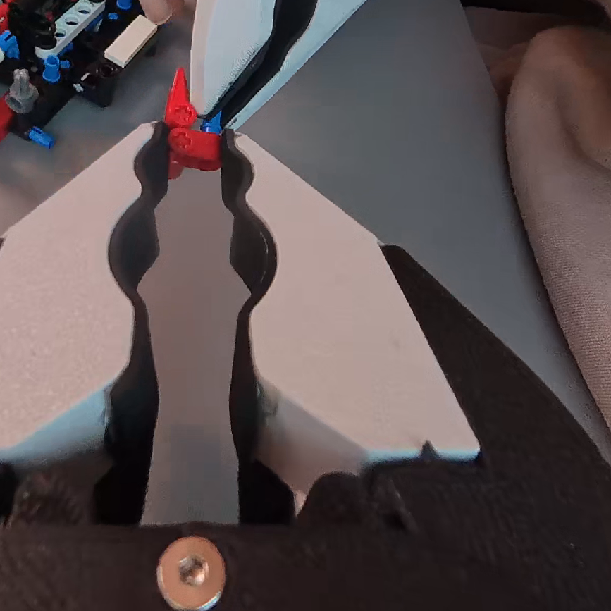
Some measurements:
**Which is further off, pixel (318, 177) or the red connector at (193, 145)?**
pixel (318, 177)

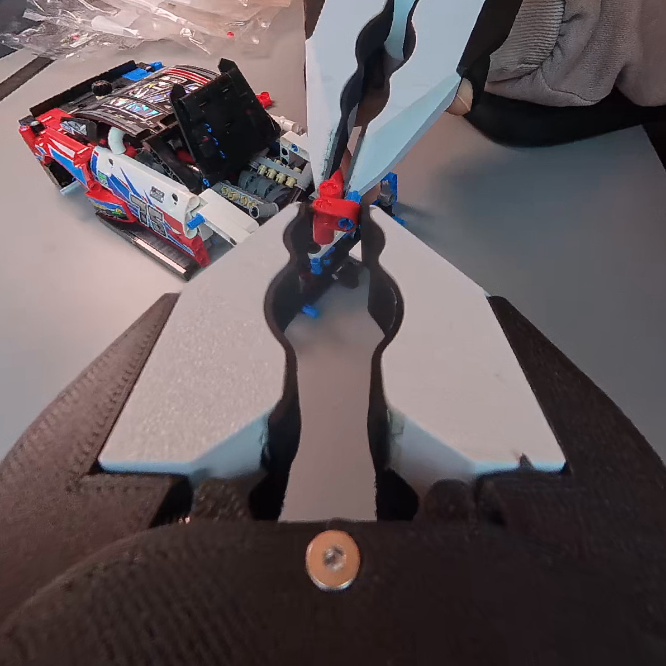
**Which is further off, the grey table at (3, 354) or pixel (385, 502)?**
grey table at (3, 354)

